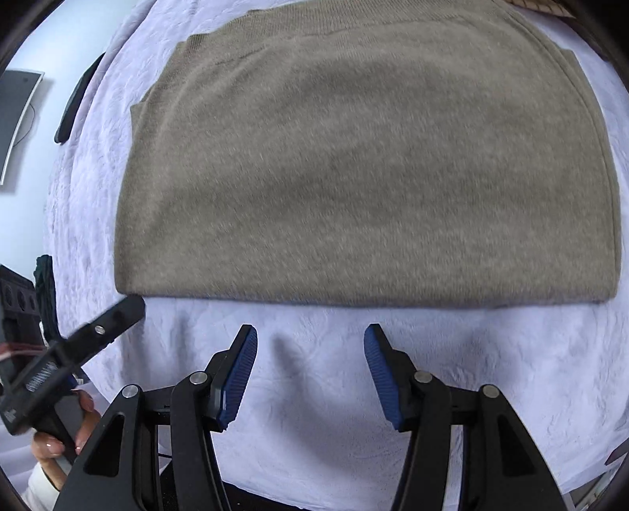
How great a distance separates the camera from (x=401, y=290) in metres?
0.12

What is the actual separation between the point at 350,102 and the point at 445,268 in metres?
0.11

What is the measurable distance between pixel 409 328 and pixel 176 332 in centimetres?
17.4

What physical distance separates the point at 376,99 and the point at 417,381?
15.0 centimetres

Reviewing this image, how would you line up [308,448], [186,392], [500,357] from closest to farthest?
[186,392] → [500,357] → [308,448]

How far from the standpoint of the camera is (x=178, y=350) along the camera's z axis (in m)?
0.17

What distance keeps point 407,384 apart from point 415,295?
0.06 metres

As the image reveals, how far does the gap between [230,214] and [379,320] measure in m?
0.12

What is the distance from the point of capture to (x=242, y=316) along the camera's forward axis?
0.514 feet

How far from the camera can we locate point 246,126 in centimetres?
15.7

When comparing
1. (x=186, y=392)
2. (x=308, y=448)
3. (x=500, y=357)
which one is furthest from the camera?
(x=308, y=448)

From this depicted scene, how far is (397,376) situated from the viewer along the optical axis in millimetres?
78

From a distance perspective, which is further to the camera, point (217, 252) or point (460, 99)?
point (217, 252)

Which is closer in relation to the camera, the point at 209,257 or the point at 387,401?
the point at 387,401

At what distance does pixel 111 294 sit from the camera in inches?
9.58

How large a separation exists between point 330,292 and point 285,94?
5.48 inches

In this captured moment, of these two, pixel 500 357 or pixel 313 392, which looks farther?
pixel 313 392

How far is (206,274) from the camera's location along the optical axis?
15.9 cm

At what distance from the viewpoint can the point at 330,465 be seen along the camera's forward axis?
0.13 meters

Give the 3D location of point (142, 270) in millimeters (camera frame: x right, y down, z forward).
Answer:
(-157, 12, 183)

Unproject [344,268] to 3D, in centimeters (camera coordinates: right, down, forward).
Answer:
(1.7, 0.7, 13.6)

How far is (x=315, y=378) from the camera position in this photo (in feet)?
0.46

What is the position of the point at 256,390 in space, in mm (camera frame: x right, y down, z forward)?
(-42, 97, 154)
